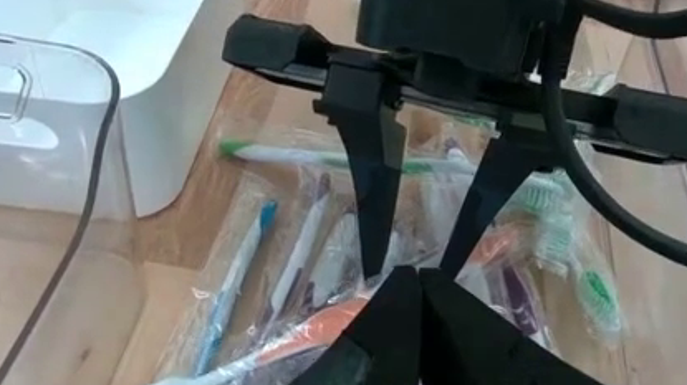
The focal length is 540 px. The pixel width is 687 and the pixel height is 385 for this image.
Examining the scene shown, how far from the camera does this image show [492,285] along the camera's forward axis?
25.0 cm

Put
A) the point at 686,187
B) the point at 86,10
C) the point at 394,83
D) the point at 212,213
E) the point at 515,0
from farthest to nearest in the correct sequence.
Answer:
1. the point at 86,10
2. the point at 686,187
3. the point at 212,213
4. the point at 394,83
5. the point at 515,0

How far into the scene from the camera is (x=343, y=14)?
416 millimetres

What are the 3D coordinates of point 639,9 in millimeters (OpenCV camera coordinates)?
(263, -163, 463)

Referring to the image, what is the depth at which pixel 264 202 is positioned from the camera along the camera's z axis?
0.282 metres

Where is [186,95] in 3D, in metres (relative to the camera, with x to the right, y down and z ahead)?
(-0.075, -0.047, 0.262)

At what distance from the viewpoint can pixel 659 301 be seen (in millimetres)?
258

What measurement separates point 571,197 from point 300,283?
150 millimetres

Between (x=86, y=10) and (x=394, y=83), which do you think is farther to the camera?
(x=86, y=10)

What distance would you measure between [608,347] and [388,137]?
14.2 centimetres

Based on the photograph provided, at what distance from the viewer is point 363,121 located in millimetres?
201

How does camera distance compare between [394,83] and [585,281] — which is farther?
[585,281]

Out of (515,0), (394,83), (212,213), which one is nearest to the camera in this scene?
(515,0)

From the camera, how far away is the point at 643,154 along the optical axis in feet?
0.608

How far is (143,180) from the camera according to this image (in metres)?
0.253

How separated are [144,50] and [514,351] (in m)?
0.347

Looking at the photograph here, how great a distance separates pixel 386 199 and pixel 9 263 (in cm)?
17.6

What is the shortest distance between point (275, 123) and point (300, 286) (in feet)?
0.397

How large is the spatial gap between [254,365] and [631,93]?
6.78 inches

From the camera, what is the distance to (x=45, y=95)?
204 millimetres

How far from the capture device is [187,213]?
0.905ft

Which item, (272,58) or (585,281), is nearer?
(272,58)

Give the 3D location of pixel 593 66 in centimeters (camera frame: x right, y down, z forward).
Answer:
(18.9, -9.5, 39.5)
